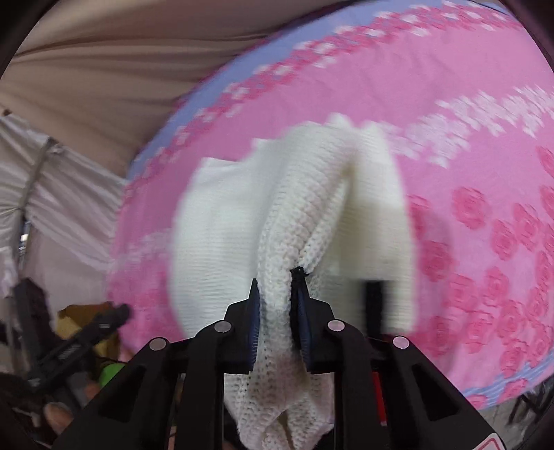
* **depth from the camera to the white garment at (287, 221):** 4.8 in.
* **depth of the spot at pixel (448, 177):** 5.6 in.
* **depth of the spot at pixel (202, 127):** 16.3 in.
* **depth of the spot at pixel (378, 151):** 7.0 in.
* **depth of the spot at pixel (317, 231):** 5.0 in.
